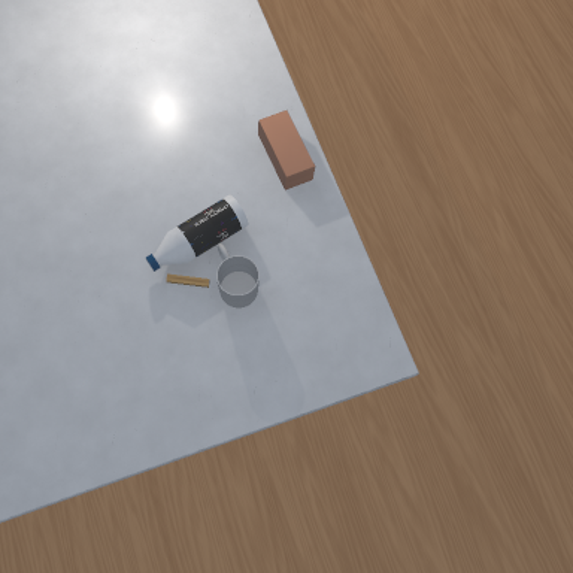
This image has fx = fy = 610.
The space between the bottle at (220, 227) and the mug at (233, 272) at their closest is 9 mm.
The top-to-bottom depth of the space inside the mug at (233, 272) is 73 mm.
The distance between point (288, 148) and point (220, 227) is 205 mm.
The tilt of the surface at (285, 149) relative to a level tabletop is 0°.
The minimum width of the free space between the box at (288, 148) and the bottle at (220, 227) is 105 mm.
